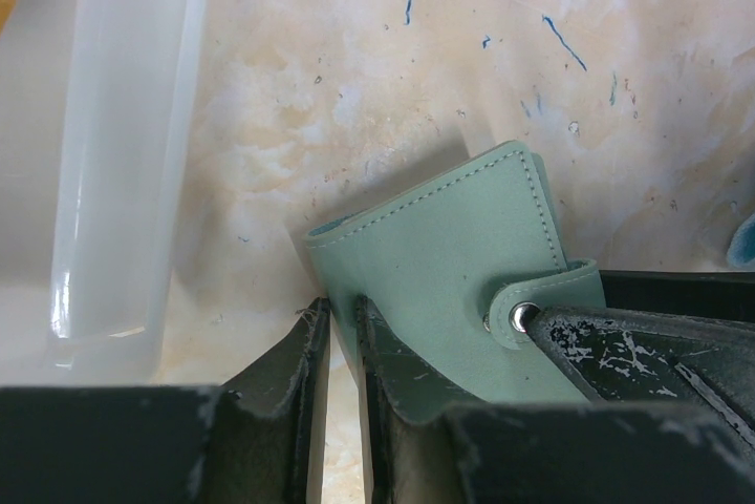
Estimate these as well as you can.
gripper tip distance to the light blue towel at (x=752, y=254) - 16.4 centimetres
